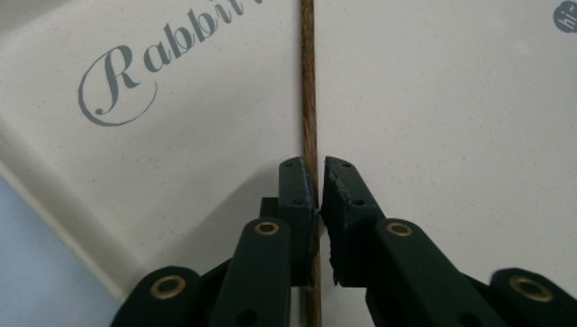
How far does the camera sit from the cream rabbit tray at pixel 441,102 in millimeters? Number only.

146

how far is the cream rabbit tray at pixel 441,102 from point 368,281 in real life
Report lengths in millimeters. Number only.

108

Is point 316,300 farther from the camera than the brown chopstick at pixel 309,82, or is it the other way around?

brown chopstick at pixel 309,82

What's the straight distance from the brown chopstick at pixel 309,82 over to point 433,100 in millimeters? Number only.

63

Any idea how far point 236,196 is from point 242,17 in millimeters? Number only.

90

